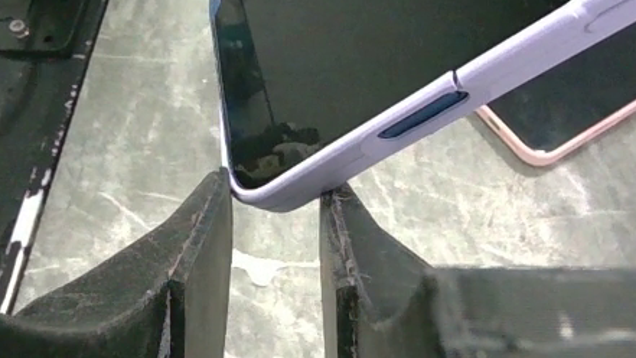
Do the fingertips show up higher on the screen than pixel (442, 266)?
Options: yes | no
yes
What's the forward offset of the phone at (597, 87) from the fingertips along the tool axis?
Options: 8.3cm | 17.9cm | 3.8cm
17.9cm
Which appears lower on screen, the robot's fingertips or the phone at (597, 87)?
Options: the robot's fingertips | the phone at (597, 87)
the robot's fingertips
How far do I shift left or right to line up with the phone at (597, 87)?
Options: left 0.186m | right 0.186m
right 0.186m
